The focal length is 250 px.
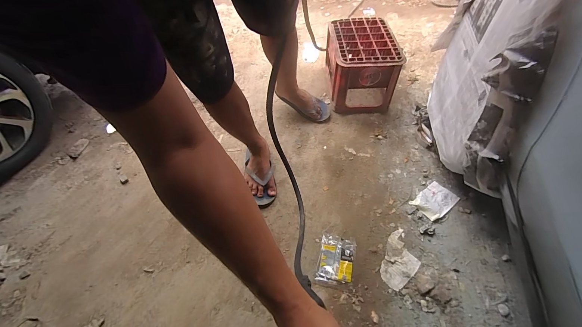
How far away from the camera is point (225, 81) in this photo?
650mm

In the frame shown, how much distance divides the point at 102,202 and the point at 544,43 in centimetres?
138.1

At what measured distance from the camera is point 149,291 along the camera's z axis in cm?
79.7

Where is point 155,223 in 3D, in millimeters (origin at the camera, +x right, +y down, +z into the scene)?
(-492, 218, 923)

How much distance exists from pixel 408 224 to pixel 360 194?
0.613 feet

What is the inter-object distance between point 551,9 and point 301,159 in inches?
30.72

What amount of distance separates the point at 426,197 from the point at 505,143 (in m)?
0.338

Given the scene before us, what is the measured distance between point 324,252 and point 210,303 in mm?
376

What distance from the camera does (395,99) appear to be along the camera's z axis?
1230 millimetres

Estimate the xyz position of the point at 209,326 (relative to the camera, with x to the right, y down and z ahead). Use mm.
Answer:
(-229, 458, 714)

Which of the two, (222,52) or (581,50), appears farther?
(222,52)

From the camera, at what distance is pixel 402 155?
1048 millimetres

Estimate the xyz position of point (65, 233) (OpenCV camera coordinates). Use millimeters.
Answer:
(-821, 256, 925)

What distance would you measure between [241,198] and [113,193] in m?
0.933

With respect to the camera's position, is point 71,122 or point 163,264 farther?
point 71,122

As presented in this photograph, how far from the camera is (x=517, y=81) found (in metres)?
0.528

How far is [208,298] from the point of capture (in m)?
0.761

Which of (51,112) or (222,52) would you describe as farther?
(51,112)

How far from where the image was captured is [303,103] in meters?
1.118

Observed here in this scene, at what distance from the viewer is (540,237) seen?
0.457 meters

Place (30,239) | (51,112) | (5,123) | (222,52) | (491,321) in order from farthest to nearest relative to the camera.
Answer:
1. (51,112)
2. (5,123)
3. (30,239)
4. (491,321)
5. (222,52)

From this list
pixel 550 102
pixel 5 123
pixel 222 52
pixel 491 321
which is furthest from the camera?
pixel 5 123

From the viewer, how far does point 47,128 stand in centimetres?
119.6
